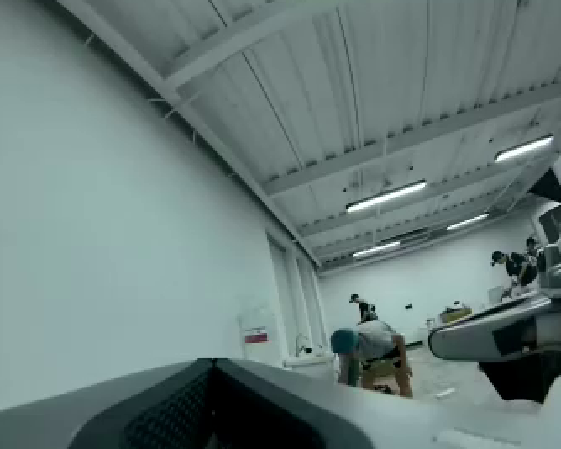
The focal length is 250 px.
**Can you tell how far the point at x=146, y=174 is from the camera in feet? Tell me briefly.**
Measured from the camera, the point at x=146, y=174 is 4.1 feet away.

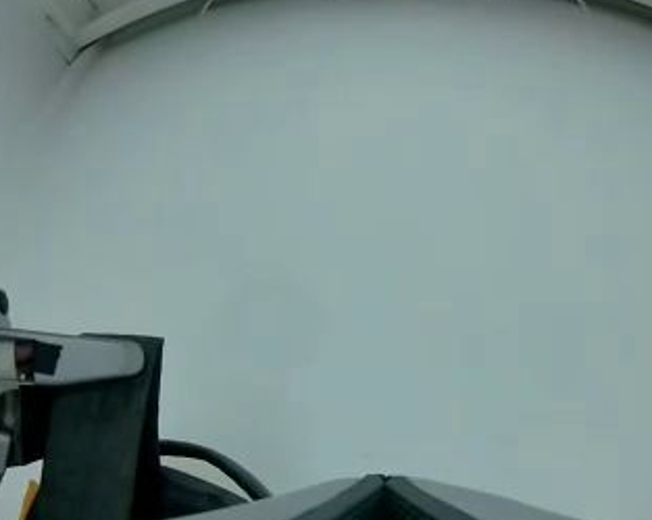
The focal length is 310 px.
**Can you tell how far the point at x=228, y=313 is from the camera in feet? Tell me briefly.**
Measured from the camera, the point at x=228, y=313 is 2.1 feet away.

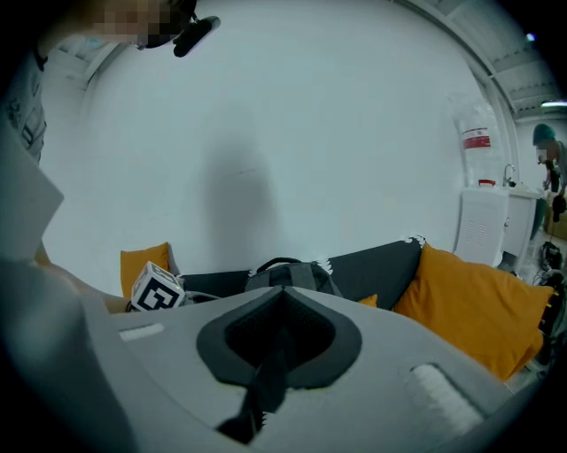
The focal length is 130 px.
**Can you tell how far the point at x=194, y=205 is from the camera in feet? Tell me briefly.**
Measured from the camera, the point at x=194, y=205 is 1.5 feet away.

